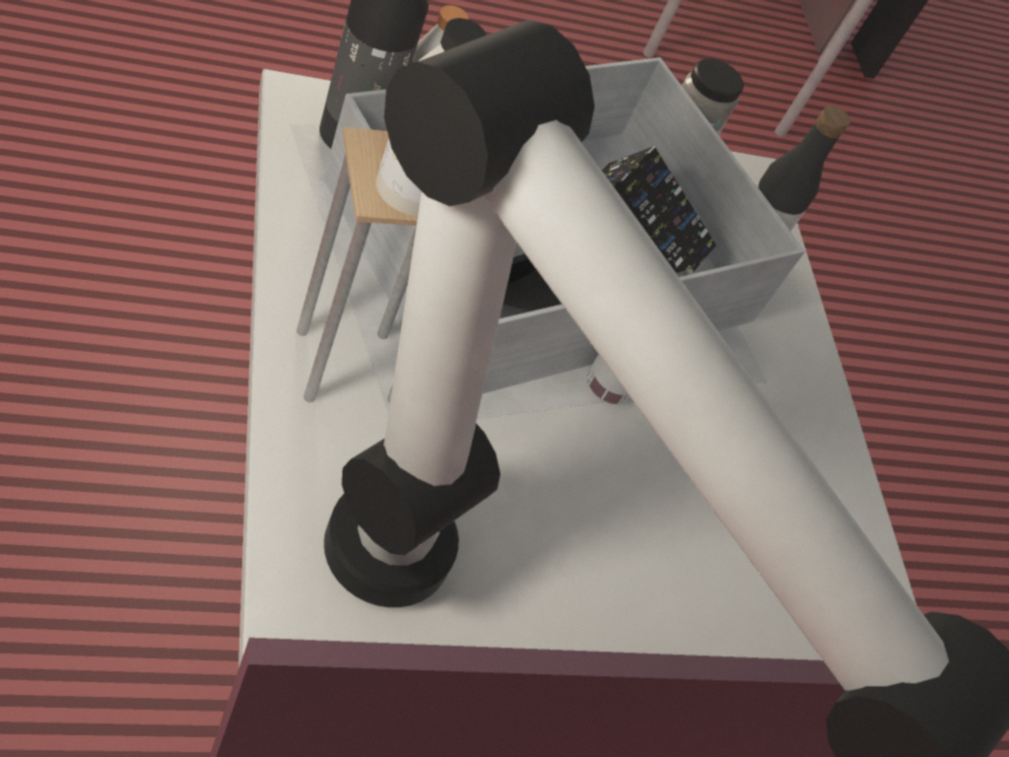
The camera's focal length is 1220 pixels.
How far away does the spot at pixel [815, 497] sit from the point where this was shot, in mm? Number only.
721
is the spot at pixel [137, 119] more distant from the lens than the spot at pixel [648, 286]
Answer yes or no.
yes
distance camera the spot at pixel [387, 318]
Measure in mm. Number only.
1173
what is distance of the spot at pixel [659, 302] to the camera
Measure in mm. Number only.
709
